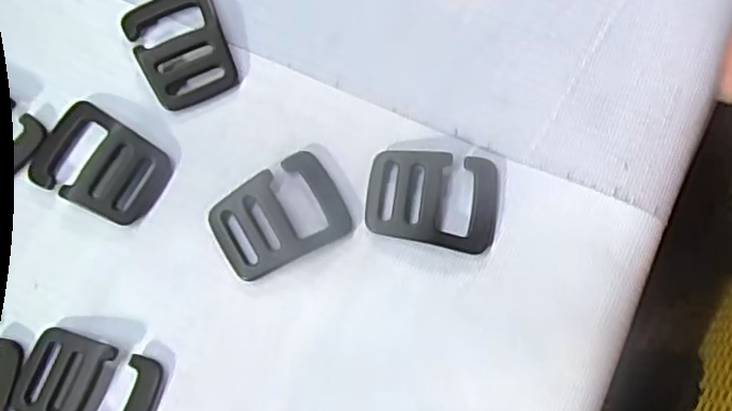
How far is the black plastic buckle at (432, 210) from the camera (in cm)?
21.6
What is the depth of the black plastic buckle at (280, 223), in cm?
21.4
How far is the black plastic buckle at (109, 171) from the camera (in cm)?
21.7
